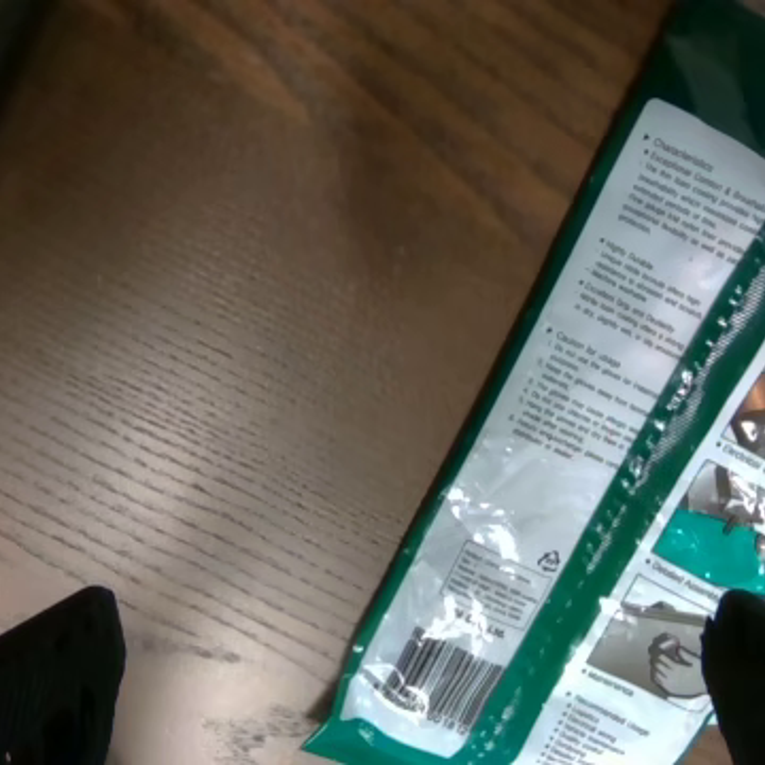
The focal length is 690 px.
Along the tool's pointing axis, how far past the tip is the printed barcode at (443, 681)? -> Approx. 10.7 cm.
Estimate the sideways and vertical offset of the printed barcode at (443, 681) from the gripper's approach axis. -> Right 1.3 cm and down 13.6 cm.
